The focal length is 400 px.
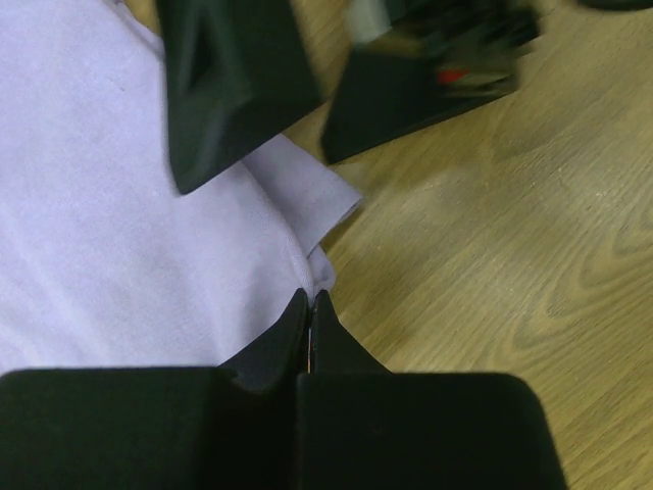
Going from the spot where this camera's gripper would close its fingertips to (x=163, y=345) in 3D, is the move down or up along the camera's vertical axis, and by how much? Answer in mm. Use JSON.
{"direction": "down", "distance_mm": 29}

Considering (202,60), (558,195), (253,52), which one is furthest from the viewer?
(558,195)

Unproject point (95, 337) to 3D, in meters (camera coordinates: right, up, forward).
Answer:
(-0.114, -0.042, 0.193)

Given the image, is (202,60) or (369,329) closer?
(202,60)

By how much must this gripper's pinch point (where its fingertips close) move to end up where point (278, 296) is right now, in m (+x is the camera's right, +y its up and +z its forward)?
(-0.018, -0.005, 0.035)

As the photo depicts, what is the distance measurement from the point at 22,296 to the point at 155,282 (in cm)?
6.9

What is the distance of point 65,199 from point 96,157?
0.083ft

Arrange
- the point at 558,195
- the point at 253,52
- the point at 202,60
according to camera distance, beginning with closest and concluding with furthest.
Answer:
the point at 253,52, the point at 202,60, the point at 558,195

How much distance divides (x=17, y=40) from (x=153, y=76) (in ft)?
0.230

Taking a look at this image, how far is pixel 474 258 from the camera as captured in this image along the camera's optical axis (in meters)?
0.185

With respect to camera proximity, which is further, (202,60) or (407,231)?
(407,231)

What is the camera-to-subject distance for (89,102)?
7.26 inches

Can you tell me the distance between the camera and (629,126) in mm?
175

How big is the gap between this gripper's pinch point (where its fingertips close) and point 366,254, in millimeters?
50

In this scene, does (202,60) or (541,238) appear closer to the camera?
(202,60)

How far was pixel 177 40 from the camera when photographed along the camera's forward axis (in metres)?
0.101

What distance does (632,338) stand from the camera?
0.179 m

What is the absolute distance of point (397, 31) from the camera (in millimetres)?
79

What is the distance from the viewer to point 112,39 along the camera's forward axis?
0.182 m

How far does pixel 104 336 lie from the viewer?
0.193 metres

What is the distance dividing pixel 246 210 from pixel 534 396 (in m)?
0.158

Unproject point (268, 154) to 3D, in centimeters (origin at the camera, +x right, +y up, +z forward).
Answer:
(-2.8, 4.4, 18.3)

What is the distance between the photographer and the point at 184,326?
190 mm

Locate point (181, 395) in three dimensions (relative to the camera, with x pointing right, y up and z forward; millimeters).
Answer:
(-12, -12, 33)

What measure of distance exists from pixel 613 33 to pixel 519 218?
9.0cm

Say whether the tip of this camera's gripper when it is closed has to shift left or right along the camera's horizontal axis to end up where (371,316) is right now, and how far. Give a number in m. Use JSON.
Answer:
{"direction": "right", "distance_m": 0.026}

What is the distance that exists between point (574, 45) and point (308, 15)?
0.122m
